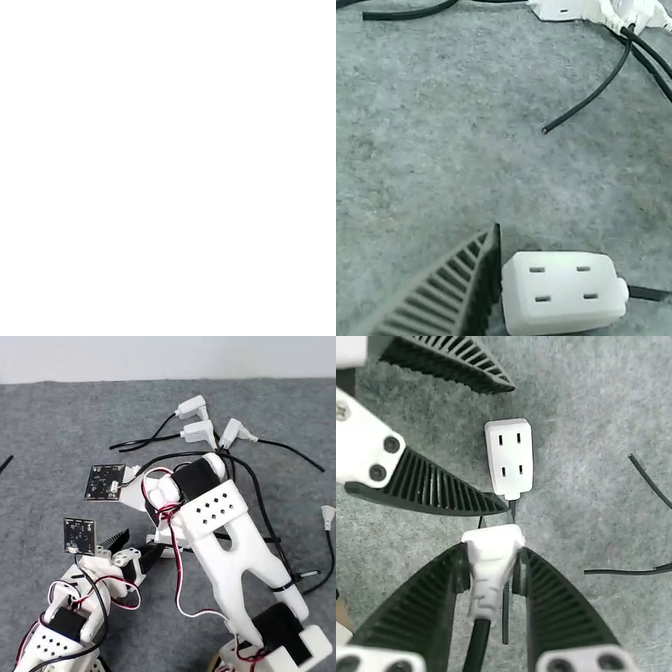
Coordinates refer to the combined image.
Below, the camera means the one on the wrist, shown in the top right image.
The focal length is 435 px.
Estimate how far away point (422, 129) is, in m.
0.22
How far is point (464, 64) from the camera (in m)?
0.26
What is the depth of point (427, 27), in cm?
26.7
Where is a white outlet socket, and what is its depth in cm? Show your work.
Position in the image: (562, 292)
Edges: (565, 252), (565, 332)
Size in the image = 332 - 252 = 80 px
Real size ~ 3.2 cm
Distance = focal length * real size / size in the image = 435 * 3.2 / 80 = 17.4 cm
